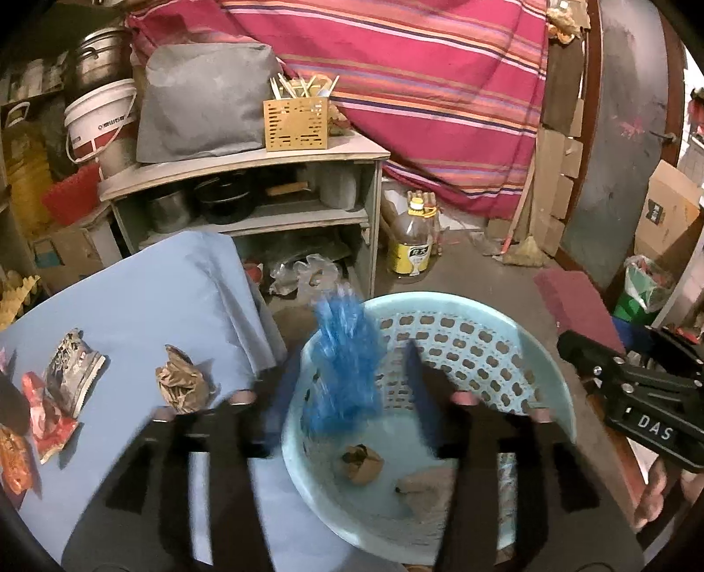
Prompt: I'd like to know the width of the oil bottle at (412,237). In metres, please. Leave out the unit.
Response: 0.160

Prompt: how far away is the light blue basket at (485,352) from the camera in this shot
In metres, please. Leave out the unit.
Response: 0.271

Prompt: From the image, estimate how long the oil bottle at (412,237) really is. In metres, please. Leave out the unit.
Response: 0.296

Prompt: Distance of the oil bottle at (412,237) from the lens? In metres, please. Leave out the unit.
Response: 0.971

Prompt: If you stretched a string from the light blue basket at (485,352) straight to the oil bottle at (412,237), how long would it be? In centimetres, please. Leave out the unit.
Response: 74.3

